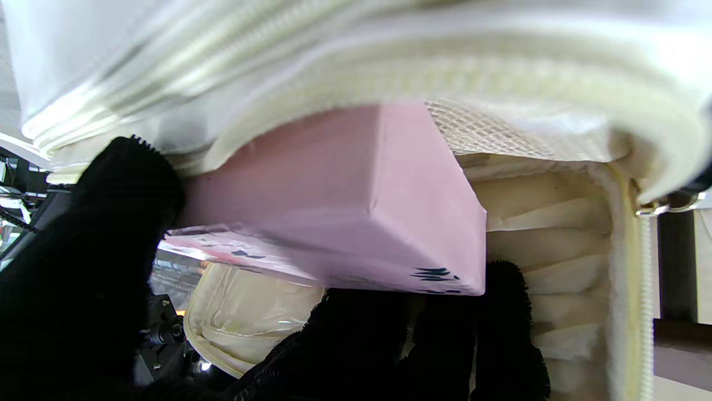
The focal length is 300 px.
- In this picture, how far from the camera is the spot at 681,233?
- 15.8cm
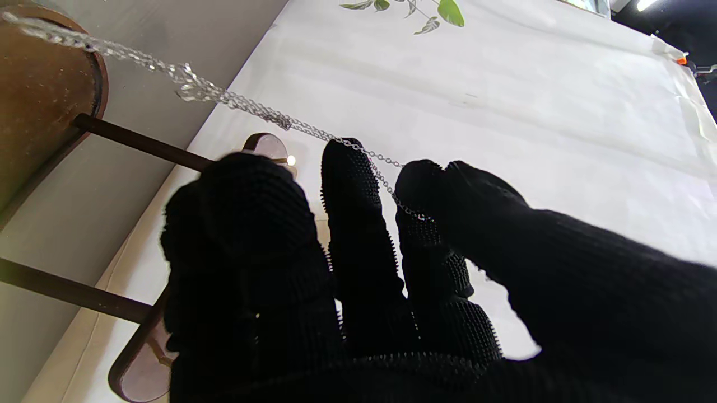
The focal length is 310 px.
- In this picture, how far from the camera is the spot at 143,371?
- 21.5cm
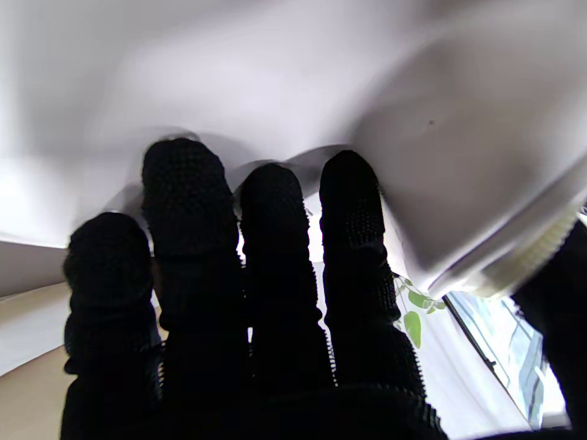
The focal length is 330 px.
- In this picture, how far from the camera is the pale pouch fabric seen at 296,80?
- 9.2cm
